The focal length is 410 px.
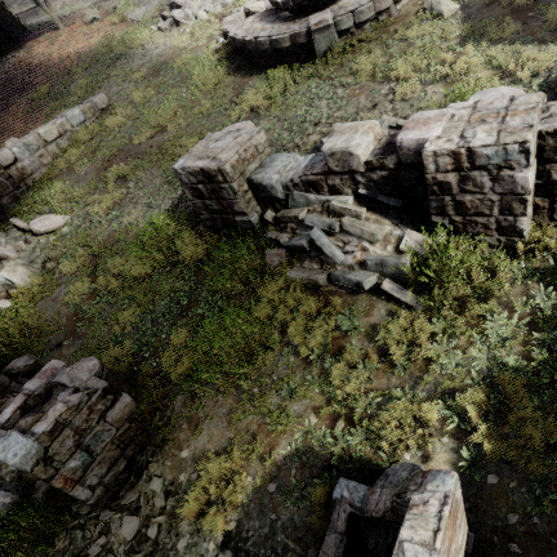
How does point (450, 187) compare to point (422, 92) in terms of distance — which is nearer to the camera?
point (450, 187)

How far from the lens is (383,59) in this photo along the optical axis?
10.3 meters

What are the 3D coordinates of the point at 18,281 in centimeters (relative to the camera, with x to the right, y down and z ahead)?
(-610, 14, 1077)

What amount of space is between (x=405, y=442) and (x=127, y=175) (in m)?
10.6

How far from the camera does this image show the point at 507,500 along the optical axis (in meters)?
3.76

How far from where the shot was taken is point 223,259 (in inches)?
301

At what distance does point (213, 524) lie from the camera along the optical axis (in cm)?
470

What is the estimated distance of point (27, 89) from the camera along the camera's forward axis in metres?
22.3

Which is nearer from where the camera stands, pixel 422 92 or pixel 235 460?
pixel 235 460

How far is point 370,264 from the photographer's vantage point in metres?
6.16

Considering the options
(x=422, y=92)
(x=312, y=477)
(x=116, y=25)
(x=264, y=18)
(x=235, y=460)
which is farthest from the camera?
(x=116, y=25)

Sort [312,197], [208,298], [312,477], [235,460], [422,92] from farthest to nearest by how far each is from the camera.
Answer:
[422,92] > [208,298] > [312,197] > [235,460] > [312,477]

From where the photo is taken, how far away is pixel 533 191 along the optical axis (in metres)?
5.10

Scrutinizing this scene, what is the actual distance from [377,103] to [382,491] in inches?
322

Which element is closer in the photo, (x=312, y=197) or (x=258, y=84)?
(x=312, y=197)

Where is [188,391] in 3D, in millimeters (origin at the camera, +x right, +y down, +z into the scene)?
(-1320, 1733, 6364)

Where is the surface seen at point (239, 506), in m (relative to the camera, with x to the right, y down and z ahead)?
(-0.46, 2.79, 4.93)

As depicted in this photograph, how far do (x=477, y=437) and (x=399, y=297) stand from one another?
2148mm

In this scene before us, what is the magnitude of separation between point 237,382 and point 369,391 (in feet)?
5.94

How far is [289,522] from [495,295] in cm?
377

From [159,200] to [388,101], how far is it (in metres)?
5.93

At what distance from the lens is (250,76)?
13.2 m

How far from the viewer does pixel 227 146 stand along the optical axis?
7734 mm
